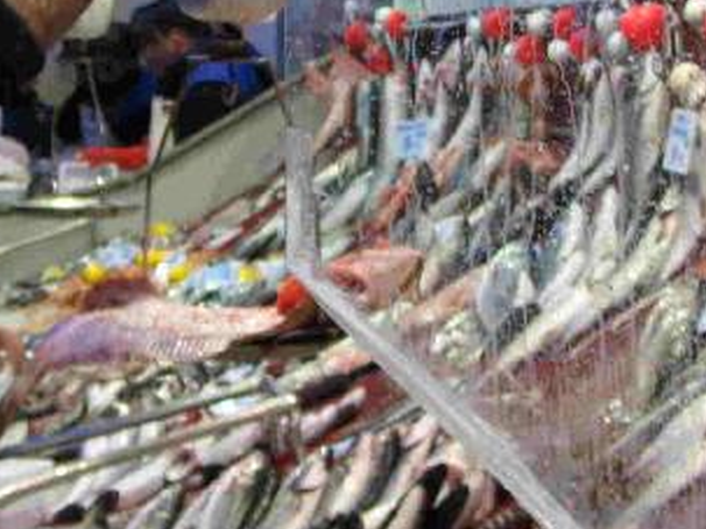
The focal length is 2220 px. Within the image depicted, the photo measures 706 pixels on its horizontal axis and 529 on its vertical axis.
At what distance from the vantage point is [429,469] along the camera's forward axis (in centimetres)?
432

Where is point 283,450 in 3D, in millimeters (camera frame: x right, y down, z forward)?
(-155, 412, 4923)

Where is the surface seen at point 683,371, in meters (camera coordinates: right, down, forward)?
(0.40, 0.13, 2.70)

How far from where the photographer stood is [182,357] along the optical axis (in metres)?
5.10

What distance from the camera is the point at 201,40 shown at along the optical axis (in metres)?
9.90

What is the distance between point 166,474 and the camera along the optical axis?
16.4 ft

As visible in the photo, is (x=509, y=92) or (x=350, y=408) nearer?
(x=509, y=92)

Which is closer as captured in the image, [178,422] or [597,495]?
[597,495]

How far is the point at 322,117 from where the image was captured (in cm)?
453

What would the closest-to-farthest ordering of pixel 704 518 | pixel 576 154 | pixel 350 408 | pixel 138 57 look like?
pixel 704 518, pixel 576 154, pixel 350 408, pixel 138 57

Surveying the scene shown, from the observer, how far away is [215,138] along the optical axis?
8.71 metres

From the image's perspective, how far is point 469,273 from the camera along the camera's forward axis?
3.57 metres

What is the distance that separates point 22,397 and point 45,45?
234 cm

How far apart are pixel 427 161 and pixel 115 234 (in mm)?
5172

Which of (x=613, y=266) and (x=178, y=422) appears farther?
(x=178, y=422)

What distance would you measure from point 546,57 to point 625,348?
62 cm

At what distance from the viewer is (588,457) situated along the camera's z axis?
2.88 metres

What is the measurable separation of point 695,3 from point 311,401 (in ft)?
7.93

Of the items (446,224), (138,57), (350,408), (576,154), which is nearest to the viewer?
(576,154)

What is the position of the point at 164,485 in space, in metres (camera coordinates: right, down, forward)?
(-0.42, 0.49, 4.95)

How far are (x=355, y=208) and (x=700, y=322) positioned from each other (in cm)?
178

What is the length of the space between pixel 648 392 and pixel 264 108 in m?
5.81

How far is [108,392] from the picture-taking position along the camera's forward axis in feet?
19.7
